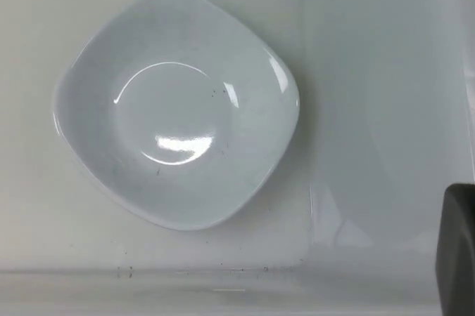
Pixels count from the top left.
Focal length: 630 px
Please tell me the depth of the dish seen at (178, 92) as seen from the camera. 0.392 m
What's the actual width across the dish seen at (178, 92)? 0.137 m
